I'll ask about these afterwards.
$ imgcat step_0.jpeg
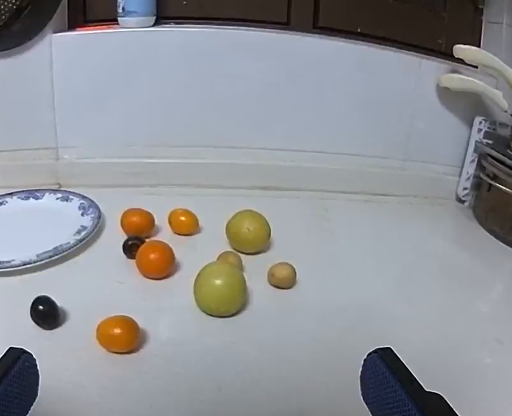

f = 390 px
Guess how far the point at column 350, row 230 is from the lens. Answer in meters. approximately 0.514 meters
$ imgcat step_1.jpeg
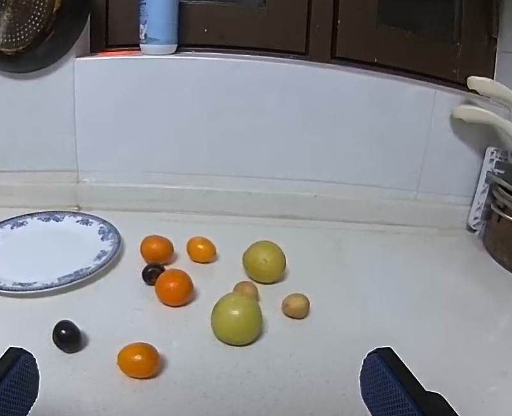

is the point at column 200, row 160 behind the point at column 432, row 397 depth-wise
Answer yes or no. yes
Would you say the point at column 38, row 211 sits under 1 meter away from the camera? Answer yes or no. yes
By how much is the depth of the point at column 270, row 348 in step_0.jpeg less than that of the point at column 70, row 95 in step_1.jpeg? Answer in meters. 0.227 meters
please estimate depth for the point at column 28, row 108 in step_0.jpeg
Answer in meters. approximately 0.513 meters
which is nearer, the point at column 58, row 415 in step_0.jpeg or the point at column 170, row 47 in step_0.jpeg the point at column 58, row 415 in step_0.jpeg
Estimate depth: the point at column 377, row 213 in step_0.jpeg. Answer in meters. approximately 0.577 meters
